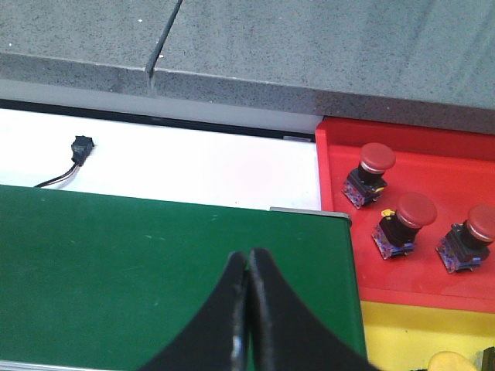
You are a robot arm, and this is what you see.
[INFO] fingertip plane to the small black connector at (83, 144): 36.6 cm
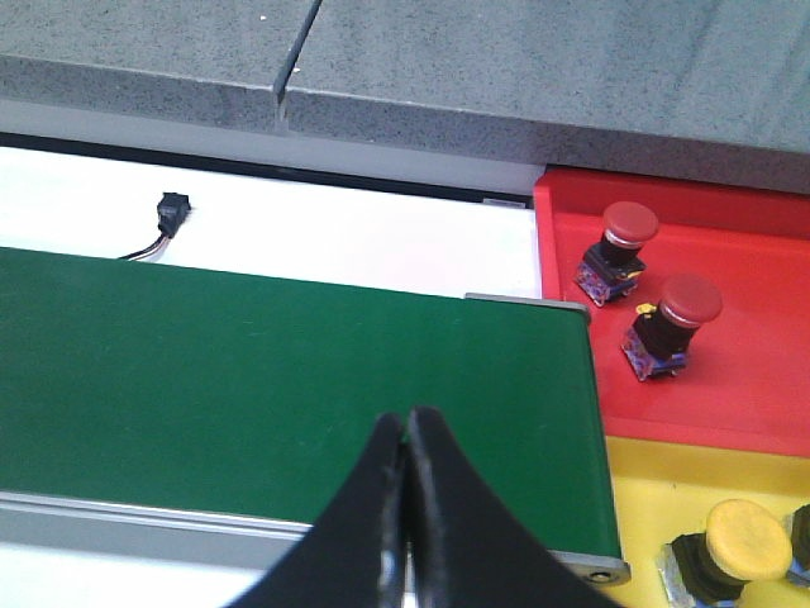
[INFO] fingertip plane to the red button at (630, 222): 31.8 cm
